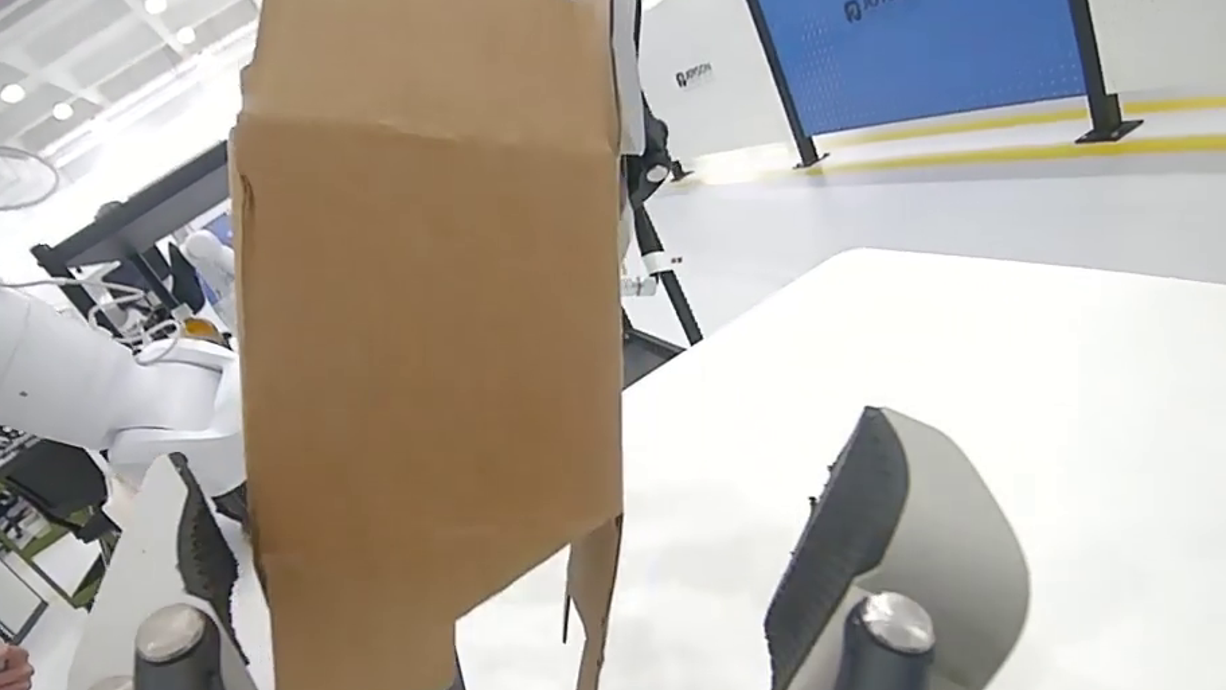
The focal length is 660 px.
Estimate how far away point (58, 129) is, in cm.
490.4
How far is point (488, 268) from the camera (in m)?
0.131
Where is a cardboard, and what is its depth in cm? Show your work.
Location: (428, 178)
Edge pixels: (236, 269), (618, 264)
Size in pixels = √((618 - 236)² + (269 - 264)²) = 382 px
Actual size ≈ 7.4 cm
Depth = focal length · actual size / size in pixels = 660 · 7.4 / 382 = 12.8 cm
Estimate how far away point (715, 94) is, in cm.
336.1
